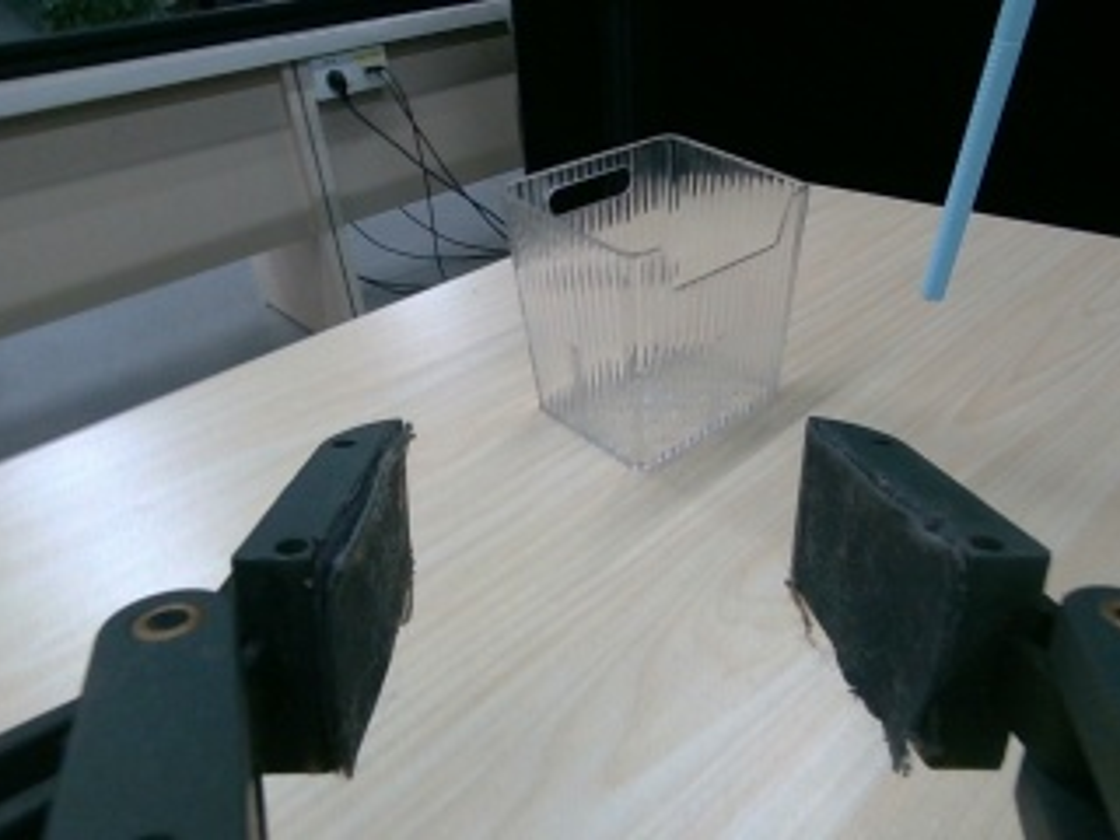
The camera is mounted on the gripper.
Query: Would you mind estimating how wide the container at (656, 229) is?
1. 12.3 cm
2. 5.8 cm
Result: 1
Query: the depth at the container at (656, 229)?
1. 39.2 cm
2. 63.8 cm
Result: 1
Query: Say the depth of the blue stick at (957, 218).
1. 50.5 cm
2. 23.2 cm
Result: 2
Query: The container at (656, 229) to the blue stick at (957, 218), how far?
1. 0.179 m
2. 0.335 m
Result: 1
